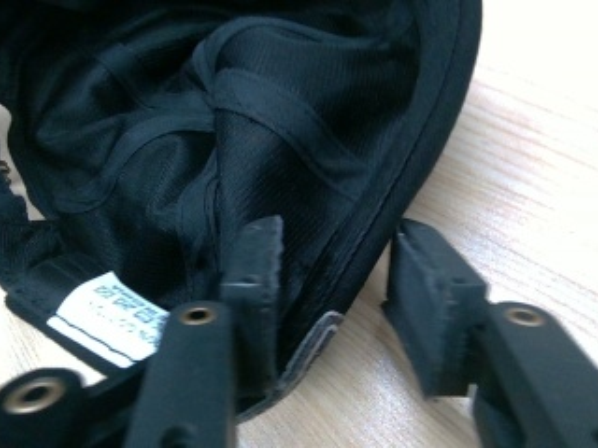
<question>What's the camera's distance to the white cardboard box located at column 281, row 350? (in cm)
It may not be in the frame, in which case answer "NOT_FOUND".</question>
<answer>NOT_FOUND</answer>
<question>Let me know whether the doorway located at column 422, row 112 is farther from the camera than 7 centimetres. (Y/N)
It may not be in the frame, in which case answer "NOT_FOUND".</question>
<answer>NOT_FOUND</answer>
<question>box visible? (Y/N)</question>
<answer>N.</answer>
